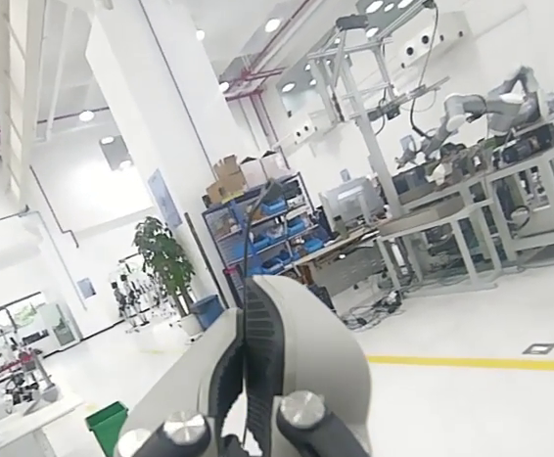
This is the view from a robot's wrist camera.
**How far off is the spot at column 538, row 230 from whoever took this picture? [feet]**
approx. 12 ft

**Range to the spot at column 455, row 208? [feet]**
approx. 13 ft

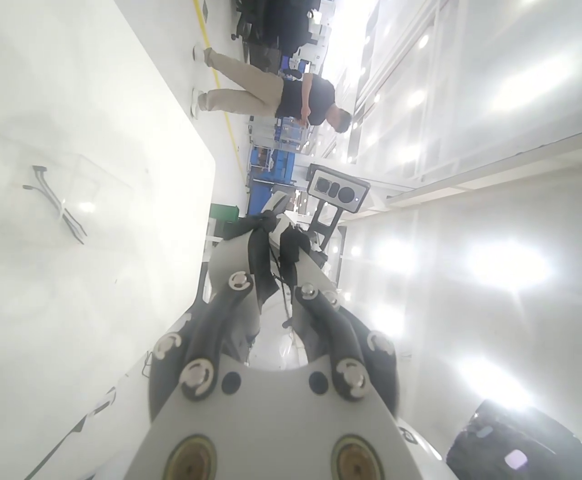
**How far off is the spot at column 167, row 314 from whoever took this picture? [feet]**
approx. 2 ft

